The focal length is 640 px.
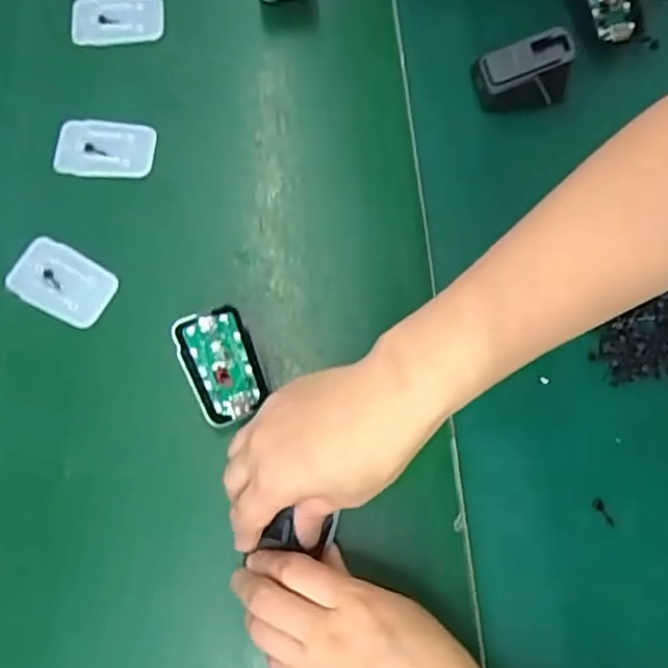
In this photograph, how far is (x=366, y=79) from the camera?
1.670 ft

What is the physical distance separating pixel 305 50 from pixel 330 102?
46 mm

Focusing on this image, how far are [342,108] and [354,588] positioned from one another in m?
0.348

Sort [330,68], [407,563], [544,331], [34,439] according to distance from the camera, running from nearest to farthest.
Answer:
1. [544,331]
2. [407,563]
3. [330,68]
4. [34,439]

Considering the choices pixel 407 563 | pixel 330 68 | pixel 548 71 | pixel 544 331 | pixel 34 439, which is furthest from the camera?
pixel 34 439

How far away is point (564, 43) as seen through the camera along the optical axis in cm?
44.9

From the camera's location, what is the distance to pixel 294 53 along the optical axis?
485 millimetres

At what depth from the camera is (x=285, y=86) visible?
0.472m

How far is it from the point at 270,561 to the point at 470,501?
13.0 centimetres

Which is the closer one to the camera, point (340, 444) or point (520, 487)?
point (340, 444)

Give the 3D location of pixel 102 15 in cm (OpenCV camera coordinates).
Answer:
(-17.8, -24.5, 48.9)

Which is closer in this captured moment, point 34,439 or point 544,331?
point 544,331

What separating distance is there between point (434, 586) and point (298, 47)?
0.398 meters

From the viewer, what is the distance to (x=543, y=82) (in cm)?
45.6

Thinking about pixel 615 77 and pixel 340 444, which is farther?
pixel 615 77

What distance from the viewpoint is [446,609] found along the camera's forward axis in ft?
1.242

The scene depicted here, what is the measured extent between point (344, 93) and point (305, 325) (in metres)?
0.197

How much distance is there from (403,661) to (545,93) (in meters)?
0.387

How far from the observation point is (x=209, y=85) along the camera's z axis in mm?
650

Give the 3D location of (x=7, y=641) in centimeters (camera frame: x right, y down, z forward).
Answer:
(-22.2, 20.9, 43.2)

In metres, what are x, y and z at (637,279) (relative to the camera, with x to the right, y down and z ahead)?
(0.133, -0.024, 0.278)

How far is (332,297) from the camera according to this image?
434 mm

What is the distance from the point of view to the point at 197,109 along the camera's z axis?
66.4 centimetres
